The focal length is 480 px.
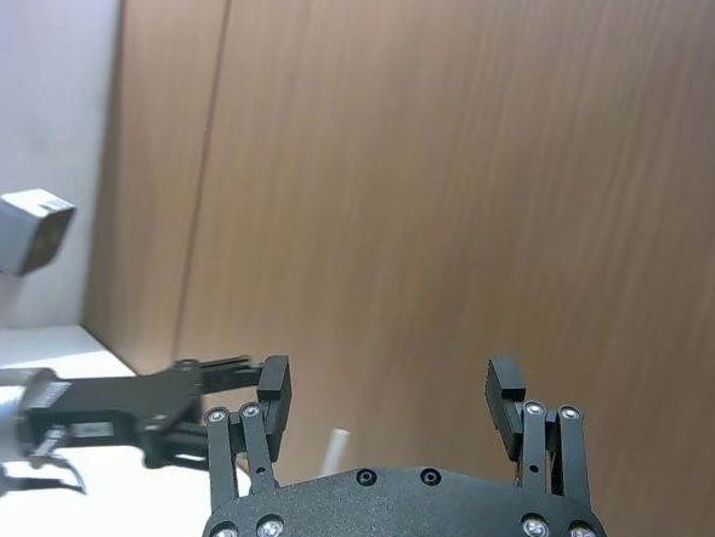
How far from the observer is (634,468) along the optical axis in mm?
322

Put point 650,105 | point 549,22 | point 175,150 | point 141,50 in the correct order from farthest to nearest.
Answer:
point 141,50
point 175,150
point 549,22
point 650,105

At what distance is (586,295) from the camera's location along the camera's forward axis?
34.2 centimetres

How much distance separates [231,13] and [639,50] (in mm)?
513

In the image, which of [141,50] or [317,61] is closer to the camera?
[317,61]

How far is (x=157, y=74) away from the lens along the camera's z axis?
0.759 meters

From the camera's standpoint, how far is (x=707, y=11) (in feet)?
0.976

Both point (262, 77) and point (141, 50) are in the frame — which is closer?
point (262, 77)

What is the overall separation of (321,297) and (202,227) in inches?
10.08

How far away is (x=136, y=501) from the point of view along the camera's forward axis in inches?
20.38

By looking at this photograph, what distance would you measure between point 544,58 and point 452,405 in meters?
0.292

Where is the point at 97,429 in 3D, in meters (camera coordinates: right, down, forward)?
(-0.154, 0.096, 0.283)

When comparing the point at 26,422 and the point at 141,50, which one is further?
the point at 141,50

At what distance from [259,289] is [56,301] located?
0.555 m

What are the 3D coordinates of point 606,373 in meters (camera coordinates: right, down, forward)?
(0.175, 0.074, 0.334)

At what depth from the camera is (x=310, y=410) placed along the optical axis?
53.2 centimetres

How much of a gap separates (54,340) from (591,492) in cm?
87.9

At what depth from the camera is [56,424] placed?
28.0cm

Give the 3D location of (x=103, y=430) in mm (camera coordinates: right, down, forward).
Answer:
(-151, 97, 283)

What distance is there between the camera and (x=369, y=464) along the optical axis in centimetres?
47.6

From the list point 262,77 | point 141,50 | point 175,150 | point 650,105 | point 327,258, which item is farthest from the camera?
point 141,50

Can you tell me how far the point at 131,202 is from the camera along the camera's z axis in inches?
32.19

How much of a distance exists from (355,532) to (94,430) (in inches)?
9.55
